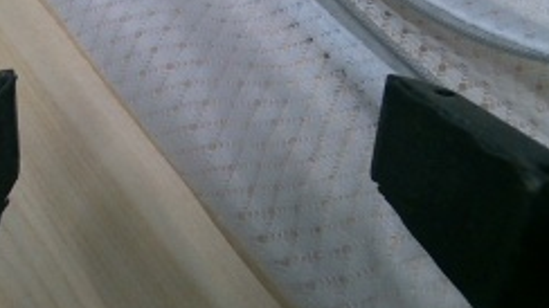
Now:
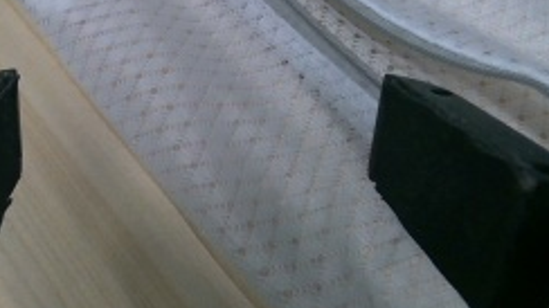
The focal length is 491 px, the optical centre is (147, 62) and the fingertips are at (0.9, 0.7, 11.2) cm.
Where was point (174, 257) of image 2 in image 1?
[189, 242]
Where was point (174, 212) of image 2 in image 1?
[189, 195]
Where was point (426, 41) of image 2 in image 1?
[463, 21]
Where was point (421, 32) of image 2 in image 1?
[458, 12]
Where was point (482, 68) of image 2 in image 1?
[525, 51]
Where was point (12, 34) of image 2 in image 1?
[18, 2]
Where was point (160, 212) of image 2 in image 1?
[175, 194]
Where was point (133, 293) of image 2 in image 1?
[145, 279]
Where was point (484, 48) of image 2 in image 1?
[526, 30]
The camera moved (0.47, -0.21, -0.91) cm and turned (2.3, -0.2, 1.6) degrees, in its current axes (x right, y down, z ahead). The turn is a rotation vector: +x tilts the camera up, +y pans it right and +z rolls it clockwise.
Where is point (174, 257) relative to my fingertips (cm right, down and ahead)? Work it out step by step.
Match in image 1: (189, 242)
Lens distortion: small
Without the rotation = (189, 242) rotated by (-2.3, 0.2, -1.6) degrees = (197, 263)
Disparity in x = 197 - 174 = 23 px
Pixels from centre = 197 - 147 = 50 px
Depth = (focal length * move right - pixels from centre * move ahead) / disparity = (491 * 0.47 - 50 * (-0.91)) / 23 = (230.77 - (-45.5)) / 23 = 276.27 / 23 = 12.0 cm
Right of the camera = (x - centre x) * depth / focal length = (174 - 147) * 12.0 / 491 = 0.7 cm
Down from the camera = (y - centre y) * depth / focal length = (257 - 62) * 12.0 / 491 = 4.8 cm
From the fingertips = (right, down, depth) - fingertips = (0.7, 4.8, 12.0) - (0.9, 0.7, 11.2) = (-0.2, 4.1, 0.8) cm
Would closing now pinch that exact spot? no
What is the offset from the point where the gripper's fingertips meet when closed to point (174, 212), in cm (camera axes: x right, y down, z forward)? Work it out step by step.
Match in image 1: (189, 195)
Lens distortion: small
Without the rotation = (189, 195) rotated by (-2.3, 0.2, -1.6) degrees = (195, 215)
Disparity in x = 195 - 174 = 21 px
Pixels from centre = 195 - 147 = 48 px
Depth = (focal length * move right - pixels from centre * move ahead) / disparity = (491 * 0.47 - 48 * (-0.91)) / 21 = (230.77 - (-43.68)) / 21 = 274.45 / 21 = 13.1 cm
Right of the camera = (x - centre x) * depth / focal length = (174 - 147) * 13.1 / 491 = 0.7 cm
Down from the camera = (y - centre y) * depth / focal length = (212 - 62) * 13.1 / 491 = 4.0 cm
From the fingertips = (right, down, depth) - fingertips = (0.7, 4.0, 13.1) - (0.9, 0.7, 11.2) = (-0.2, 3.3, 1.9) cm
Would closing now pinch that exact spot? no
